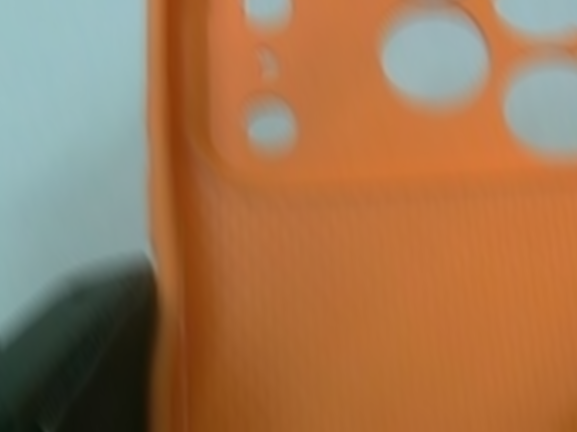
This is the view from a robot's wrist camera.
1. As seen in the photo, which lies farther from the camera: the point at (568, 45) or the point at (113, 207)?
the point at (113, 207)
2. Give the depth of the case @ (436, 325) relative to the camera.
about 90 millimetres
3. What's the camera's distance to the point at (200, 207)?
about 97 millimetres
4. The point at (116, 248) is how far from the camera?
about 175 millimetres
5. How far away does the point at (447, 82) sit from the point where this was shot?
about 190 millimetres
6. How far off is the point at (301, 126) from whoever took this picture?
about 100 millimetres
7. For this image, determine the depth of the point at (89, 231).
about 178 millimetres
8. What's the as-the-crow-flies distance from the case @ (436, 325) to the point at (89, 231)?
about 110 millimetres
